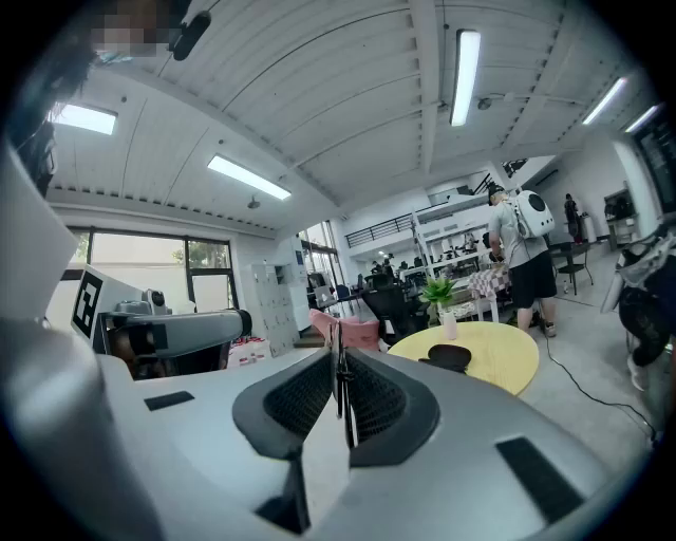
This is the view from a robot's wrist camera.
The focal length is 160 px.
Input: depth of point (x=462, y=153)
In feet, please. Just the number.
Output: 7.3
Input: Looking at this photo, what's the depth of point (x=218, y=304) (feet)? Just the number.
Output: 8.5
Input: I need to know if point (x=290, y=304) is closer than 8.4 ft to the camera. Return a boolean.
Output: False
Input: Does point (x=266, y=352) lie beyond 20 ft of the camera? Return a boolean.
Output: False
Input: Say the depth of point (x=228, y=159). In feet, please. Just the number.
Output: 4.0
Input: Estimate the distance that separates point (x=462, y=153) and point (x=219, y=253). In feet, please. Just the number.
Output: 17.2
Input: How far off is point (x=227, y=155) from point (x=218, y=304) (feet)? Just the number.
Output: 8.3
